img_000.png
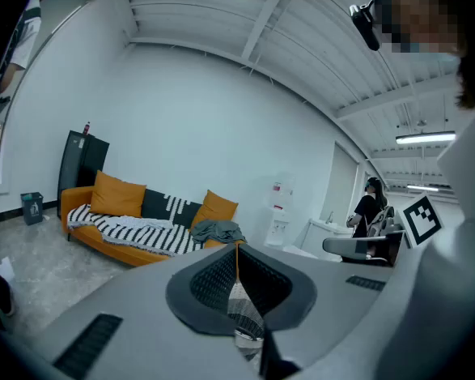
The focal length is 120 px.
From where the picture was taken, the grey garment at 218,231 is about 3 feet away.
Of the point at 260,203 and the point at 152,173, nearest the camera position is the point at 152,173.
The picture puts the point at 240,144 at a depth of 5 feet.
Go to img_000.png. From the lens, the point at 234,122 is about 5 feet away.
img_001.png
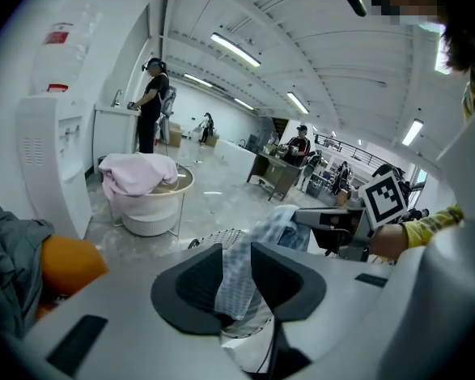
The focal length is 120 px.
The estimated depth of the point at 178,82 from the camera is 12 feet.
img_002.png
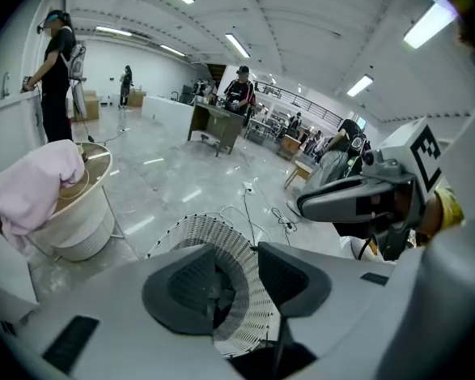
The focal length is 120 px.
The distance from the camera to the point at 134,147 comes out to 4 feet.
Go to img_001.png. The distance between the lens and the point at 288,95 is 9 feet.
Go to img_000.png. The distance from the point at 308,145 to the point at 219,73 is 6 feet.
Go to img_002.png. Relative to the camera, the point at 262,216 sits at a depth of 4 feet.
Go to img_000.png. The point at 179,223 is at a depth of 4 feet.
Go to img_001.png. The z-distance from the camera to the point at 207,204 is 5 feet.
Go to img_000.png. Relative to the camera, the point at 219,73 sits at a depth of 4 feet.
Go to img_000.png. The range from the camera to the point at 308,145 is 6 feet.
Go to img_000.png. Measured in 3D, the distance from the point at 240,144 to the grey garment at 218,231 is 3 feet.
